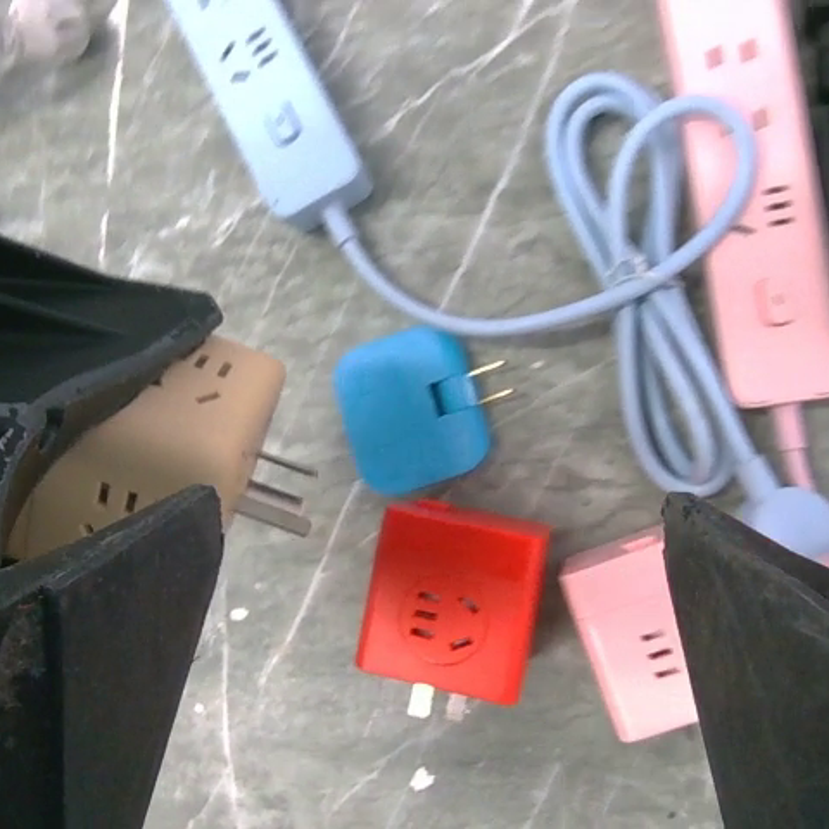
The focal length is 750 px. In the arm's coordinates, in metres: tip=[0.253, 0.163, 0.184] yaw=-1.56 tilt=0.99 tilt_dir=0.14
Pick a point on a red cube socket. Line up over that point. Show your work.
Red cube socket: at (460, 556)
Going straight down, the gripper lands at: (534, 497)
Offset right in the image ≈ -0.019 m
Offset up in the image ≈ -0.020 m
Image right, in the arm's axes = (cos(yaw), sin(yaw)) = (cos(-1.56), sin(-1.56)) = (0.011, -1.000)
Image up, in the arm's axes = (-sin(yaw), cos(yaw)) = (1.000, 0.011)
Move = offset right · image right + offset up · image up = -0.019 · (0.011, -1.000) + (-0.020) · (1.000, 0.011) = (-0.020, 0.019) m
New position = tip + move = (0.253, 0.163) + (-0.020, 0.019) = (0.233, 0.182) m
Length of the move = √((-0.020)² + 0.019²) = 0.028 m
Lined up to begin with (within 0.02 m)? 0.028 ≥ 0.02, so no
